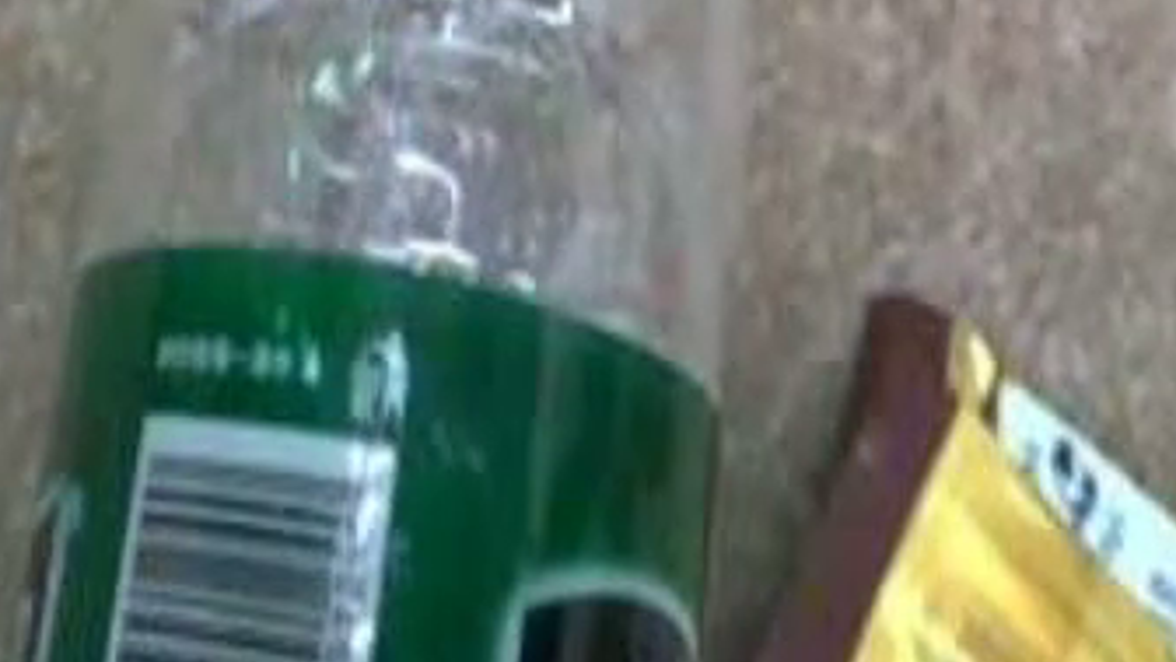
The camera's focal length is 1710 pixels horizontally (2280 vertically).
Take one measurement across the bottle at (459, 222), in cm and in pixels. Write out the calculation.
Physical size ≈ 5.5 cm
Edge pixels: (95, 177), (727, 256)
Size in pixels = sqrt((727 - 95)^2 + (256 - 177)^2) = 637 px
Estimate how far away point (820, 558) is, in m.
0.185
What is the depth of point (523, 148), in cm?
13.8
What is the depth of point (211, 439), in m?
0.129
